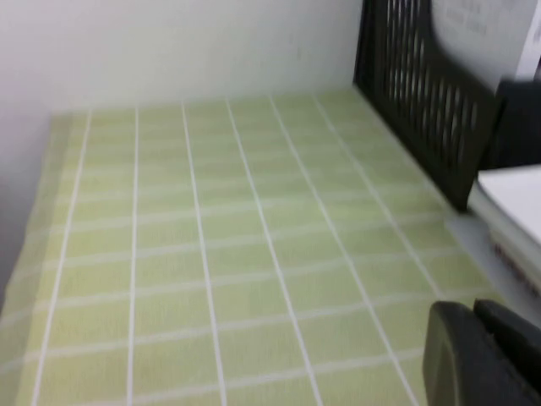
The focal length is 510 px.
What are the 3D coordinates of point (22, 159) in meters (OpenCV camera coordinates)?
(-0.278, -0.055, 0.580)

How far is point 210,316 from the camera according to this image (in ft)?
1.047

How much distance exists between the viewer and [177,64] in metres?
0.554

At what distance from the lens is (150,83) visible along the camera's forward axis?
1.838ft

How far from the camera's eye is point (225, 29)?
1.771 feet

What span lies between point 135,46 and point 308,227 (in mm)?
283

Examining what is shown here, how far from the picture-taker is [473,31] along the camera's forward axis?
38.3 cm

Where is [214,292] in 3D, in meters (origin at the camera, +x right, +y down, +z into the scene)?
(-0.037, 0.055, 0.336)

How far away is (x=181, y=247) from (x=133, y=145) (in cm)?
16.9

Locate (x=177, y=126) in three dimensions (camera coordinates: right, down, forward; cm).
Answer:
(-9.6, -8.4, 53.1)

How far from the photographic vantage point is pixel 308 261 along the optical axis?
1.187 ft

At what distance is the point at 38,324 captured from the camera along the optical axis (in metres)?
0.313

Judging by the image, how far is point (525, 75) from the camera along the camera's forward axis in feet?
1.172

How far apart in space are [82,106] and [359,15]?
316 millimetres

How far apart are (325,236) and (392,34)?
0.754ft

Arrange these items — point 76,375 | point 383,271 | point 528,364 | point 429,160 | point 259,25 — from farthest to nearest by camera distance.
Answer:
1. point 259,25
2. point 429,160
3. point 383,271
4. point 76,375
5. point 528,364

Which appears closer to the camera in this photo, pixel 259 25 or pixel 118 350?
pixel 118 350

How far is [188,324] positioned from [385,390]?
120 millimetres

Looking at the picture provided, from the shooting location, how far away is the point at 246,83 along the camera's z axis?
1.917ft

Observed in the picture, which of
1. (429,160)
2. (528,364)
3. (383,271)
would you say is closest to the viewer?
(528,364)

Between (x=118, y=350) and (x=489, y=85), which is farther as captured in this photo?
(x=489, y=85)

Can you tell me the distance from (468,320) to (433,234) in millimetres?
301
